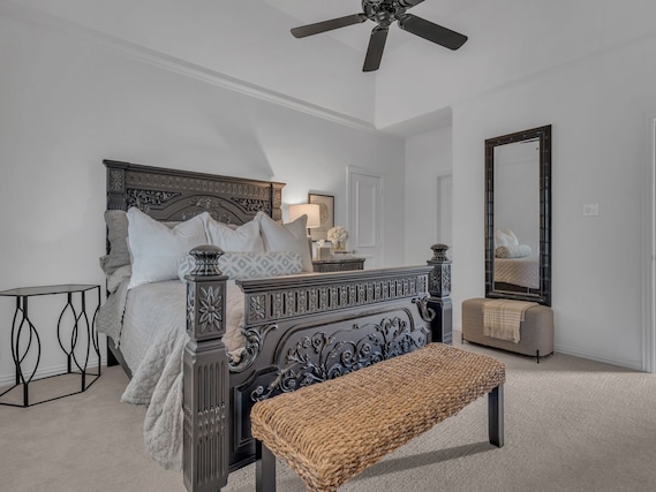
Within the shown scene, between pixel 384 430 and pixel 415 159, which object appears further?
pixel 415 159

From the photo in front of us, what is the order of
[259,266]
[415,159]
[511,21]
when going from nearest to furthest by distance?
[259,266] < [511,21] < [415,159]

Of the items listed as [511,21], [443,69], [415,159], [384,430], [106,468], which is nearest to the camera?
[384,430]

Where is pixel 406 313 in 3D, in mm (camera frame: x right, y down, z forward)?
(452, 389, 1972)

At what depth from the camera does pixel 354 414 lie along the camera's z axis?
115 cm

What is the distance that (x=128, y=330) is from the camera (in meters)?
2.14

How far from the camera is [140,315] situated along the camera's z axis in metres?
1.99

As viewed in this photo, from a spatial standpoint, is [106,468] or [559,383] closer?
[106,468]

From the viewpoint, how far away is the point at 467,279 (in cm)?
390

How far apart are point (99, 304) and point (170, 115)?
177 centimetres

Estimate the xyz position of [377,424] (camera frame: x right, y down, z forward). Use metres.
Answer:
(0.16, 0.57, 1.10)

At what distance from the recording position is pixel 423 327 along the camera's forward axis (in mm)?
2066

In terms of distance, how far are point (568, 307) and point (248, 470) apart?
3024mm

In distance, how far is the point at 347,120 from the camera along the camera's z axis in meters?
4.63

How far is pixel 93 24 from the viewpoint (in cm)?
281

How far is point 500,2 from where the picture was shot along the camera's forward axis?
3.44 metres

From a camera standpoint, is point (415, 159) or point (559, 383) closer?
point (559, 383)

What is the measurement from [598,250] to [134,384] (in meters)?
3.51

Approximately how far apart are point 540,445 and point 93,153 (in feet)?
12.0

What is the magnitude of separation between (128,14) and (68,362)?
2.86 metres

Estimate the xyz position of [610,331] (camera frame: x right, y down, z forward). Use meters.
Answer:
(2.42, 0.73, 2.86)

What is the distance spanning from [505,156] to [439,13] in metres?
1.74

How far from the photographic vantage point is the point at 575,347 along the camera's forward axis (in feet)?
10.0
